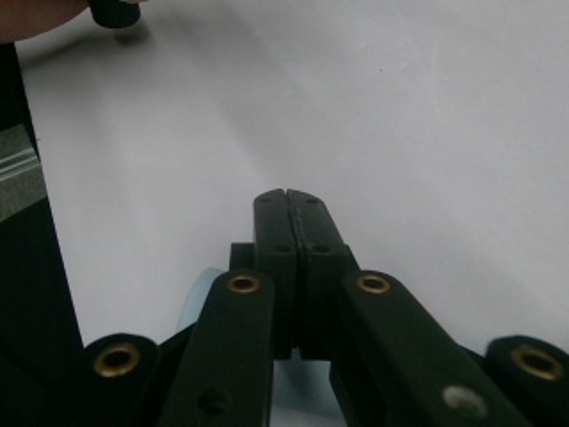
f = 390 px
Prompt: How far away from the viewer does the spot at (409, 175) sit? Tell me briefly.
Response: Along the camera's viewing axis, the spot at (409, 175) is 0.153 meters out.

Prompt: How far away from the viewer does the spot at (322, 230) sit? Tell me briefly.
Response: Along the camera's viewing axis, the spot at (322, 230) is 0.089 meters out.

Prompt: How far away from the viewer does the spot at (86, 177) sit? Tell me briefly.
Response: Along the camera's viewing axis, the spot at (86, 177) is 0.158 meters out.

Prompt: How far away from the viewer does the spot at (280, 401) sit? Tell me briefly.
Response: Along the camera's viewing axis, the spot at (280, 401) is 0.092 meters out.

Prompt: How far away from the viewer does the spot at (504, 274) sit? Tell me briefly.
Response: Along the camera's viewing axis, the spot at (504, 274) is 0.130 meters out.

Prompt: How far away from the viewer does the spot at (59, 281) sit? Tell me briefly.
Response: Along the camera's viewing axis, the spot at (59, 281) is 0.188 meters out.

